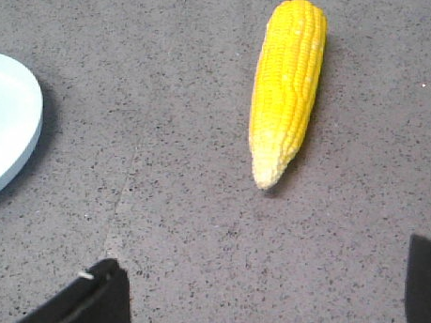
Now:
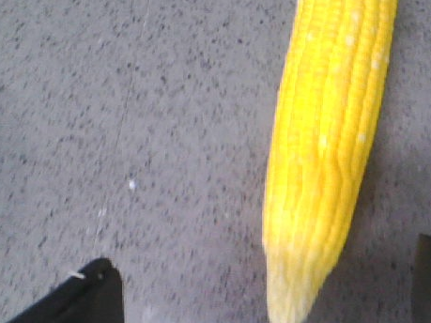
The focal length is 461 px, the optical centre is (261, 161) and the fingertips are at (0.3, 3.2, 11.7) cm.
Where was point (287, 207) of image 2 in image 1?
[264, 111]
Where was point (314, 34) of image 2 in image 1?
[276, 32]
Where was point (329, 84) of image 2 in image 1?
[286, 52]
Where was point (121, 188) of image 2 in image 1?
[151, 134]
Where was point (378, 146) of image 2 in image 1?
[323, 107]
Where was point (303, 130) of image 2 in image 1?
[272, 73]
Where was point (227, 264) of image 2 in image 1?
[224, 171]
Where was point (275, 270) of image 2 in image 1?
[257, 148]
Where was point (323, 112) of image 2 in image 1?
[283, 64]
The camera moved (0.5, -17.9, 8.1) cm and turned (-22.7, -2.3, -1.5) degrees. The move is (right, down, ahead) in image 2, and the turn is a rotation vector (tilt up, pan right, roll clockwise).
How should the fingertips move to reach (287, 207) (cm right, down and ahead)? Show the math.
Match in image 1: (264, 111)
Lens distortion: small
With the camera's turn undone = (264, 111) rotated by (22.7, 2.3, 1.5) degrees = (289, -93)
Disparity in y = -93 - 207 = -300 px
Pixels from centre = -93 - 161 = -254 px
Depth = (focal length × move down - pixels from centre × move ahead) / disparity = (461 × (-17.9) - (-254) × 8.1) / (-300) = (-8251.9 - (-2057.4)) / (-300) = -6194.5 / (-300) = 20.6 cm
Right of the camera = (x - centre x) × depth / focal length = (287 - 261) × 20.6 / 461 = 1.2 cm
Down from the camera = (y - centre y) × depth / focal length = (207 - 161) × 20.6 / 461 = 2.1 cm
From the fingertips = (right, down, depth) - fingertips = (1.2, 2.1, 20.6) - (0.3, 3.2, 11.7) = (0.9, -1.1, 8.9) cm
Between the fingers? no
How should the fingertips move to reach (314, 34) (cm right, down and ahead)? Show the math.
Match in image 1: (276, 32)
Lens distortion: small
With the camera's turn undone = (276, 32) rotated by (22.7, 2.3, 1.5) degrees = (307, -203)
Disparity in y = -203 - 34 = -237 px
Pixels from centre = -203 - 161 = -364 px
Depth = (focal length × move down - pixels from centre × move ahead) / disparity = (461 × (-17.9) - (-364) × 8.1) / (-237) = (-8251.9 - (-2948.4)) / (-237) = -5303.5 / (-237) = 22.4 cm
Right of the camera = (x - centre x) × depth / focal length = (314 - 261) × 22.4 / 461 = 2.6 cm
Down from the camera = (y - centre y) × depth / focal length = (34 - 161) × 22.4 / 461 = -6.2 cm
From the fingertips = (right, down, depth) - fingertips = (2.6, -6.2, 22.4) - (0.3, 3.2, 11.7) = (2.3, -9.4, 10.7) cm
Between the fingers? no
